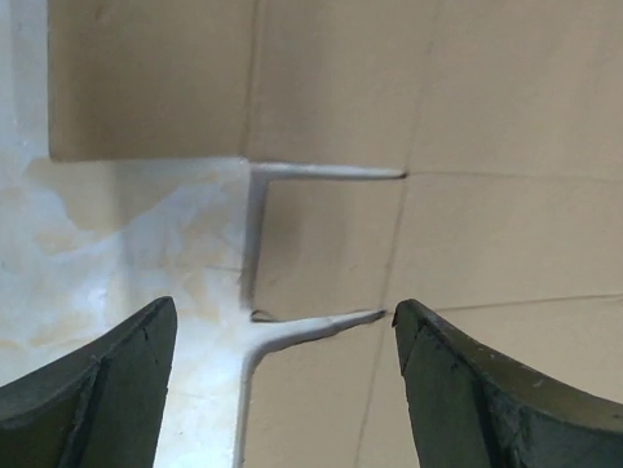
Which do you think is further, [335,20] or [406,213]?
[406,213]

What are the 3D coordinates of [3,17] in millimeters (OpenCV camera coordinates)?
(-77, -54, 123)

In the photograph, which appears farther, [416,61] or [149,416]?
[416,61]

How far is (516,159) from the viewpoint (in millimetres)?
209

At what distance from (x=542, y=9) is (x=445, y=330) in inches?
5.36

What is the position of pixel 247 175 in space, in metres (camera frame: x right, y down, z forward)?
(-0.021, -0.019, 0.165)

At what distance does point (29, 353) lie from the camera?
0.155 m

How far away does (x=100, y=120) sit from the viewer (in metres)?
0.141

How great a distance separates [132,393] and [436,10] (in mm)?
150

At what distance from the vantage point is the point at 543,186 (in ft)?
0.724

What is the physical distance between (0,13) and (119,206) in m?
0.058

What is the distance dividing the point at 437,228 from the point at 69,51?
0.144 metres

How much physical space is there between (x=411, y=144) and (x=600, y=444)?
0.143 metres

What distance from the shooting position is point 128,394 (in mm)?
105

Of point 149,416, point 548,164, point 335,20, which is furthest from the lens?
point 548,164

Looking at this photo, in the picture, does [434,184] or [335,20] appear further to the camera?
[434,184]

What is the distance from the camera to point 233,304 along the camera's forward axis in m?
0.179

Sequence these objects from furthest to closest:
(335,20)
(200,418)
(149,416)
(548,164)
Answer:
(548,164), (200,418), (335,20), (149,416)

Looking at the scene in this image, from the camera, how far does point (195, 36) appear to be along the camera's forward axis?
14.4cm

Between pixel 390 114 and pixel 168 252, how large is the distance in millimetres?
89

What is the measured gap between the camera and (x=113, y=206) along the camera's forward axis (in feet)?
0.494

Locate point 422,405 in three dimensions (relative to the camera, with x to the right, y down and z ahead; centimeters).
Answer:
(2.7, 4.2, 12.3)

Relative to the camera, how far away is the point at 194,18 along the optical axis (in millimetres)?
142
